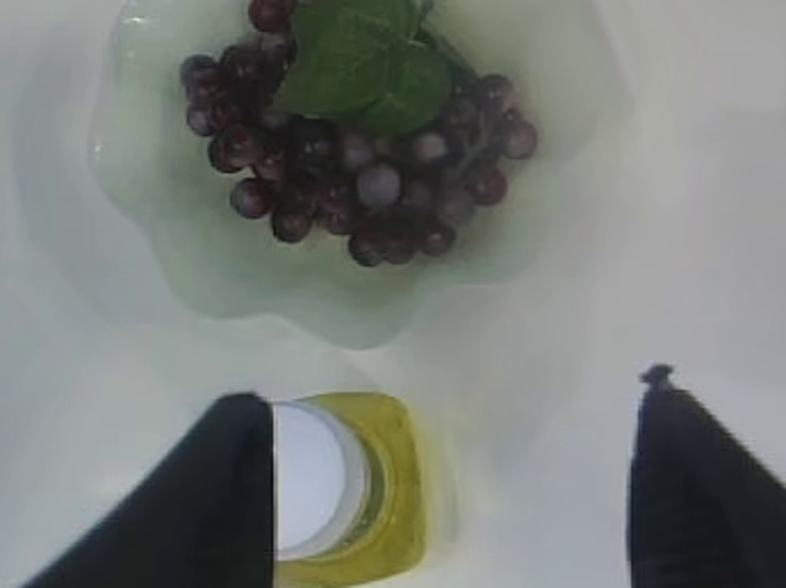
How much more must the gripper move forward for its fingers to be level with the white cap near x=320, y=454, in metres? Around 0.150 metres forward.
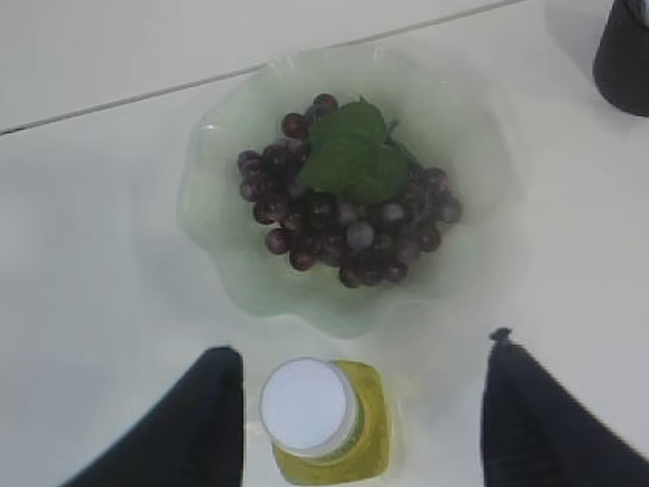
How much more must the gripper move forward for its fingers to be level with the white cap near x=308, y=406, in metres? Around 0.166 metres forward.
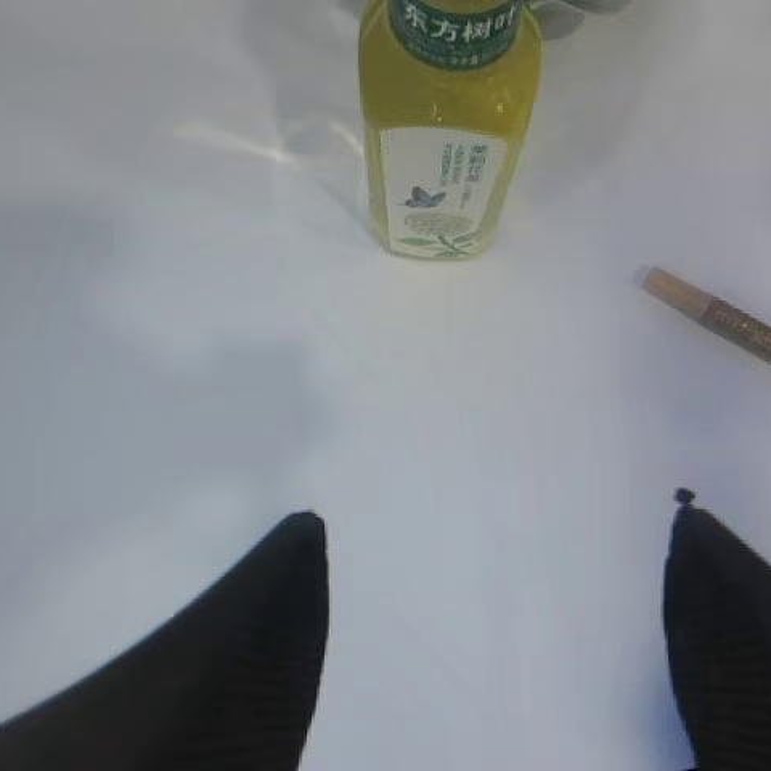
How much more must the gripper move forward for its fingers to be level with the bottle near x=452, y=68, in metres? Around 0.155 metres forward.
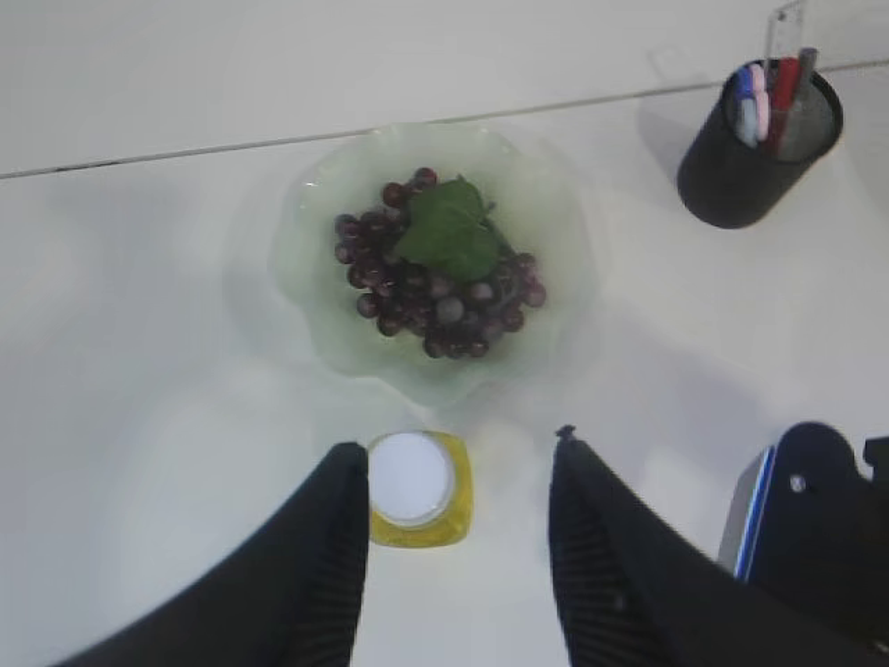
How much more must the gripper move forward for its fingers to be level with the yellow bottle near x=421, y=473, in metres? Around 0.151 metres forward.
